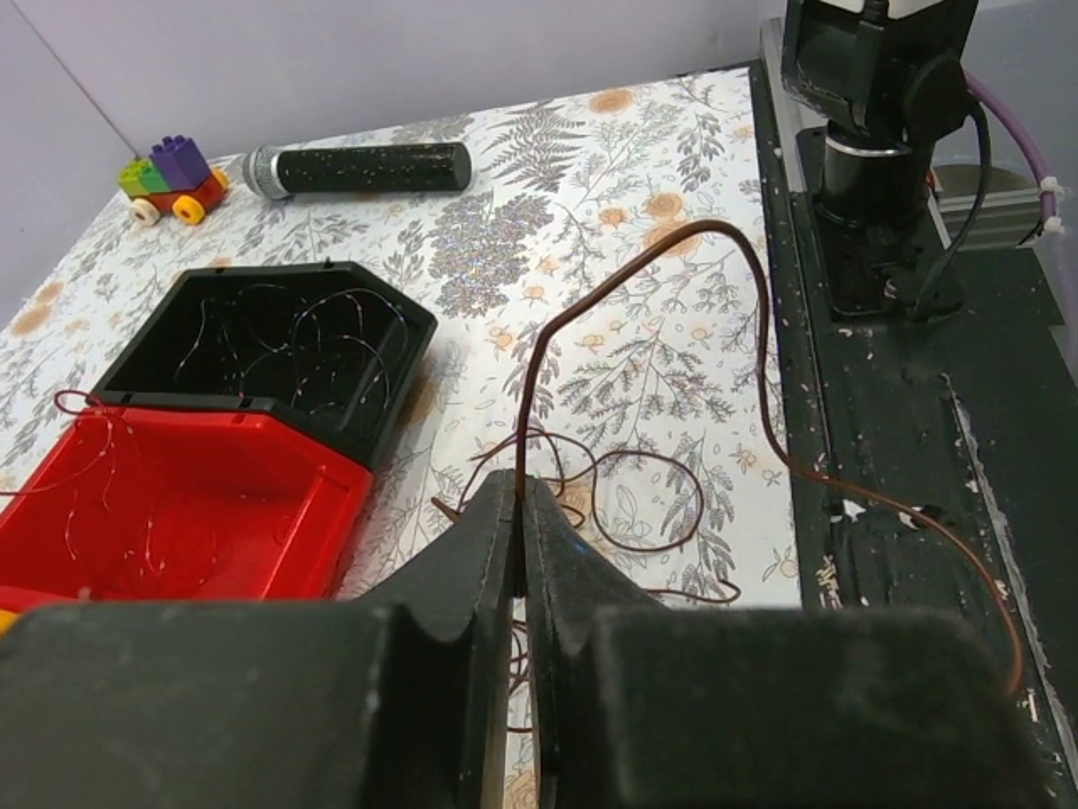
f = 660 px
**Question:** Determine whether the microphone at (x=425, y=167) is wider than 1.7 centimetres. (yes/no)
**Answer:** Yes

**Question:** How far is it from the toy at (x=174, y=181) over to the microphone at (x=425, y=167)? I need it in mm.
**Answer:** 273 millimetres

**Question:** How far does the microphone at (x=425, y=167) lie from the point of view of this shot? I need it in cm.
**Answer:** 56.9 centimetres

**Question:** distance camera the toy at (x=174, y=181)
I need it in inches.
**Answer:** 25.5 inches

